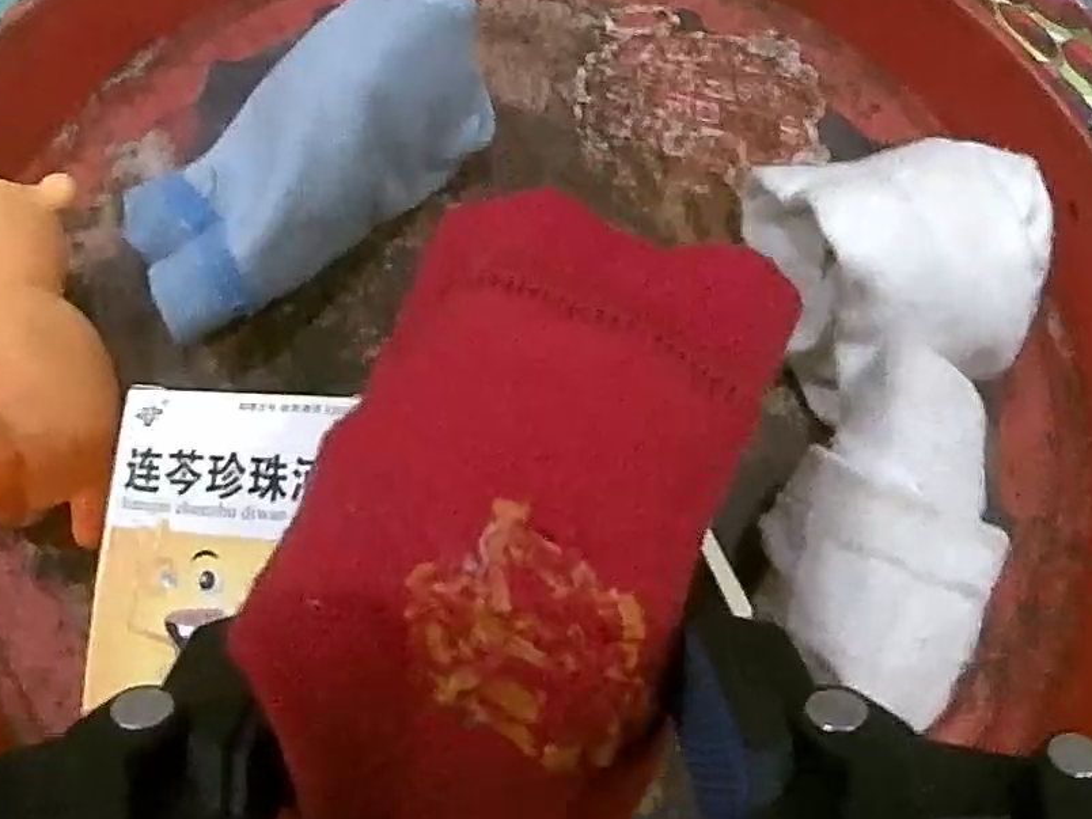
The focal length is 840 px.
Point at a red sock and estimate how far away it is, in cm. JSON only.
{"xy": [451, 641], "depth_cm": 8.8}
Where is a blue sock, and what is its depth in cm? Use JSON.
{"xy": [376, 107], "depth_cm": 16.2}
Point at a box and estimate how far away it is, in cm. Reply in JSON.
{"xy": [211, 469], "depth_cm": 13.7}
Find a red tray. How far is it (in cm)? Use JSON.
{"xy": [678, 22], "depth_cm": 24.0}
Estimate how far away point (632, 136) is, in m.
0.22
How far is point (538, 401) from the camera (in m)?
0.10
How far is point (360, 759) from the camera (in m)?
0.09
